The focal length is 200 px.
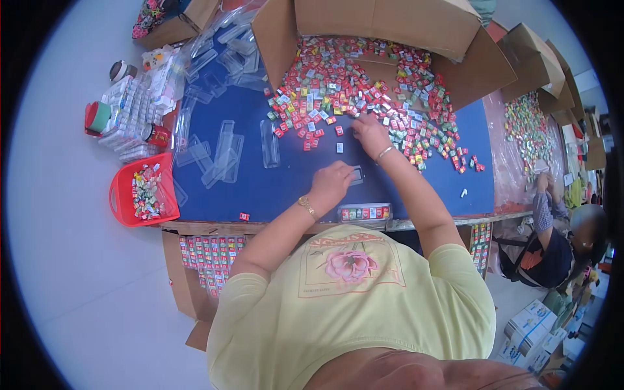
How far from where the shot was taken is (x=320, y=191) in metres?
0.417

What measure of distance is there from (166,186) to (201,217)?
0.175m

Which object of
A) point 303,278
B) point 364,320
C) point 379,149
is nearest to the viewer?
point 364,320

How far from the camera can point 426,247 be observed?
1.193 ft

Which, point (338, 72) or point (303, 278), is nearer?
point (303, 278)

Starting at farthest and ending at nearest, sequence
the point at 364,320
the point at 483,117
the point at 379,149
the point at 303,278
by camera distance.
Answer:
the point at 483,117, the point at 379,149, the point at 303,278, the point at 364,320

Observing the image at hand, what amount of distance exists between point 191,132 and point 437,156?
766mm

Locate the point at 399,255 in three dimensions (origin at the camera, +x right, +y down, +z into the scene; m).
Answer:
(0.135, 0.089, 0.284)

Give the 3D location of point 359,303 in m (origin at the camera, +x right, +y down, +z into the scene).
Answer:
(0.055, 0.125, 0.210)

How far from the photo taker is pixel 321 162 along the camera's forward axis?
1.713 feet

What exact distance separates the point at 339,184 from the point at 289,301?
0.263 m

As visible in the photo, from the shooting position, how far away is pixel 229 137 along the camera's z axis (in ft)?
1.700

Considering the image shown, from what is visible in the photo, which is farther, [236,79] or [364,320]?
[236,79]

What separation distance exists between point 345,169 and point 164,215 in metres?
0.592

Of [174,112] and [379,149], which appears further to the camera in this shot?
[174,112]

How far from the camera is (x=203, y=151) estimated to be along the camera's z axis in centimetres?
52.3

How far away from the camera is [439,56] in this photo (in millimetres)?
431

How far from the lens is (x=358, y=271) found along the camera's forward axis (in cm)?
26.4

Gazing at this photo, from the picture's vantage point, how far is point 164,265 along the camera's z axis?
0.742m

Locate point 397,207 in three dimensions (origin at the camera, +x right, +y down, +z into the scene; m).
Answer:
(0.234, 0.026, 0.522)

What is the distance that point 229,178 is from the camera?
533 mm

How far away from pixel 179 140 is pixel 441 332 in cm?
76.4

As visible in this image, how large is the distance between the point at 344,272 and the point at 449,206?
1.505 ft
